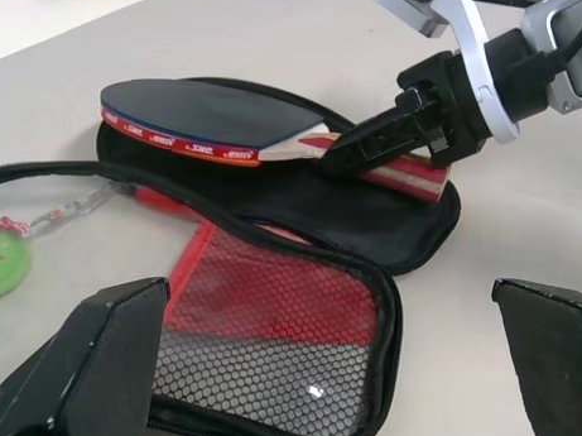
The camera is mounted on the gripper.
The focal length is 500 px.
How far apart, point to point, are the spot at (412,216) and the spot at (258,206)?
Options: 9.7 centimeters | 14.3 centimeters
9.7 centimeters
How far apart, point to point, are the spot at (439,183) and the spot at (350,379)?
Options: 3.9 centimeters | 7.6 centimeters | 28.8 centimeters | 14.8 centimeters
14.8 centimeters
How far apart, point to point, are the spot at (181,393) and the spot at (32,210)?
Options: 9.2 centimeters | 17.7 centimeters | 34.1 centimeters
17.7 centimeters
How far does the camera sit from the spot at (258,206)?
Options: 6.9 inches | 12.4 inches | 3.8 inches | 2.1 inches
12.4 inches
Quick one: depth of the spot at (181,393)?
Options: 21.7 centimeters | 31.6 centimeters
21.7 centimeters
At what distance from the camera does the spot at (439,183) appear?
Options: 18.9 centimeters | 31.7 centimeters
31.7 centimeters
